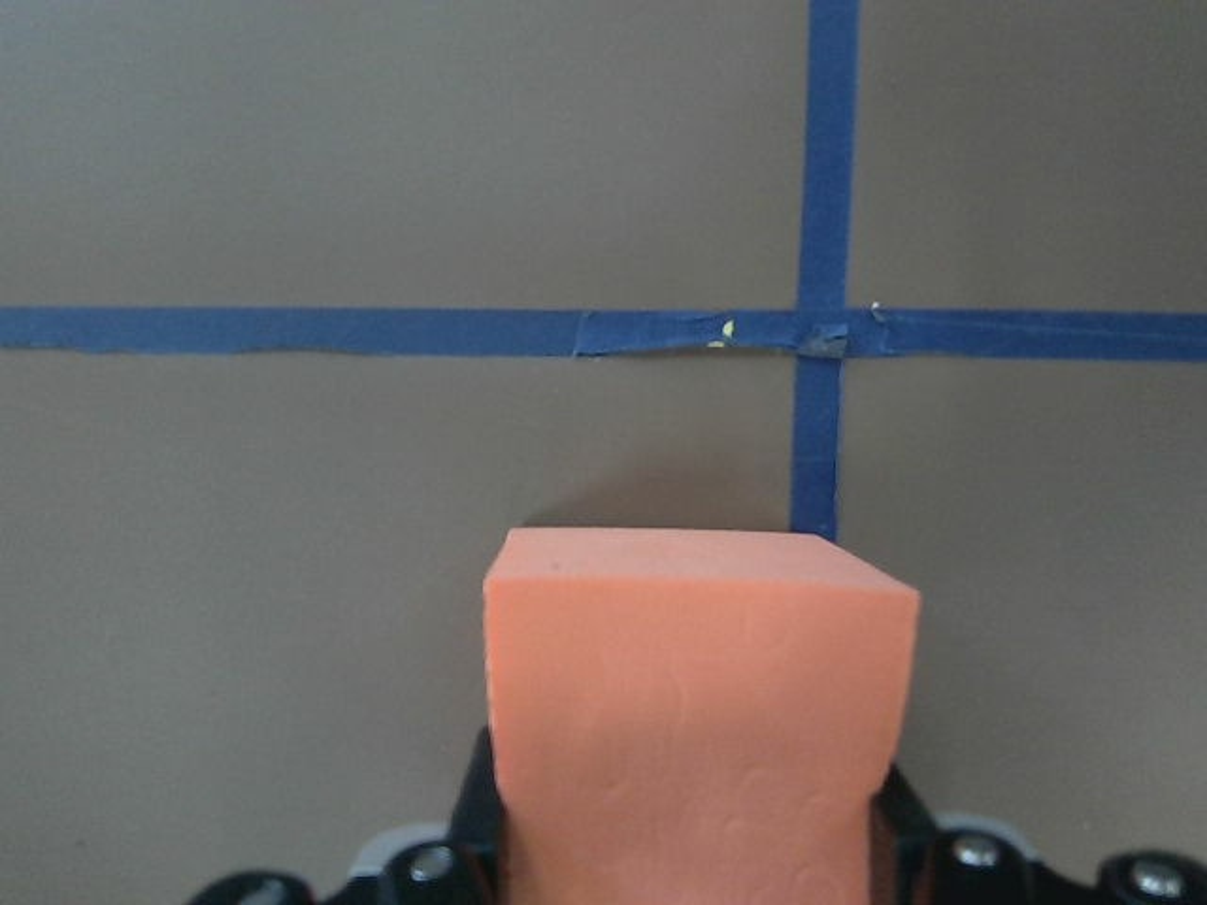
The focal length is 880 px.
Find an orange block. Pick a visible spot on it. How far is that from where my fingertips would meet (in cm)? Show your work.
Where the fingertips would meet: pixel (672, 770), depth ≈ 16.0 cm
Orange block: pixel (698, 687), depth ≈ 12.5 cm
Forward = object depth - fingertip depth = 12.5 - 16.0 = -3.5 cm
Right of the fingertips ≈ 0.1 cm
Down from the fingertips ≈ -2.5 cm
Total distance = sqrt(forward^2 + right^2 + down^2) = sqrt((-3.5)^2 + 0.1^2 + (-2.5)^2) = 4.3 cm
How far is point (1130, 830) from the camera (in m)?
0.181
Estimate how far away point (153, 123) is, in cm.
18.5
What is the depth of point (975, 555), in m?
0.181
